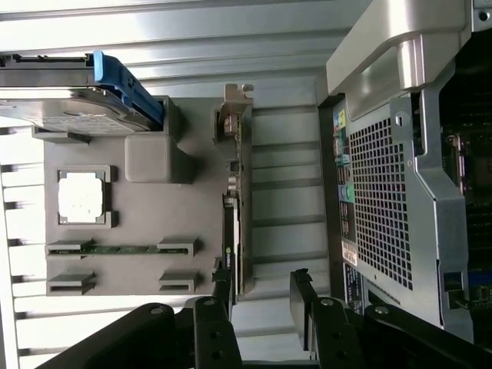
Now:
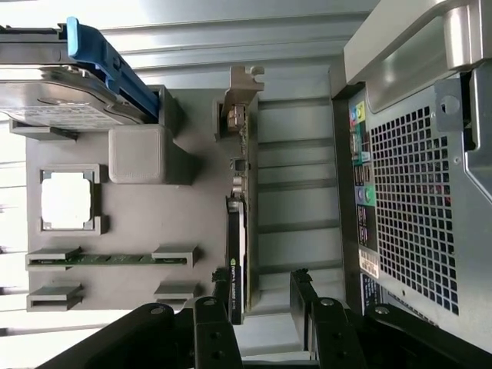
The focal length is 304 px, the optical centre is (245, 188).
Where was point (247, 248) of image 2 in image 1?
[240, 238]
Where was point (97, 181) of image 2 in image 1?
[108, 181]
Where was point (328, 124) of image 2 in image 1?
[315, 128]
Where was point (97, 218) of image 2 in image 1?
[108, 213]
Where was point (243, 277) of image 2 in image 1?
[237, 263]
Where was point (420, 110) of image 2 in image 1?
[384, 120]
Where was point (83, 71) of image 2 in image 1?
[104, 90]
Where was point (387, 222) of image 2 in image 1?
[362, 216]
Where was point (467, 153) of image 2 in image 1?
[416, 157]
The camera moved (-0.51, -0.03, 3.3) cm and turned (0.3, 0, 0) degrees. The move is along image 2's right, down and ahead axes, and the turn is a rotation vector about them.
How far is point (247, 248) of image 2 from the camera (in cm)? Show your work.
In image 1: (240, 238)
Lens distortion: small
Without the rotation = (240, 238) rotated by (-0.3, 0, 0) degrees = (240, 240)
Parallax in y = 240 - 248 = -8 px, too small to triangulate
Depth by eye ≈ 21.2 cm
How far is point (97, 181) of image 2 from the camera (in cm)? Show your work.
In image 1: (108, 181)
Lens distortion: small
Without the rotation = (108, 181) rotated by (-0.3, 0, 0) degrees = (108, 183)
Parallax in x = 108 - 97 = 11 px
Pixels from centre = 108 - 245 = -137 px
Depth = (focal length × move right - pixels from centre × move ahead) / parallax = (304 × (-0.51) - (-137) × 3.3) / 11 = (-155.04 - (-452.1)) / 11 = 297.06 / 11 = 27.0 cm
